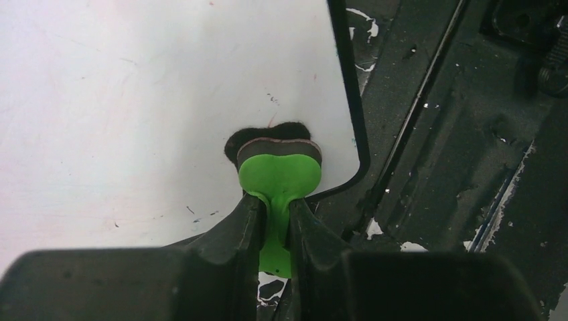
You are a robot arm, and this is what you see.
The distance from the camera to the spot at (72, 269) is 32mm.
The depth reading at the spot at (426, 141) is 168mm.
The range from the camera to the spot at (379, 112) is 167mm.
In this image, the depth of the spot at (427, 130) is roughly 167mm.
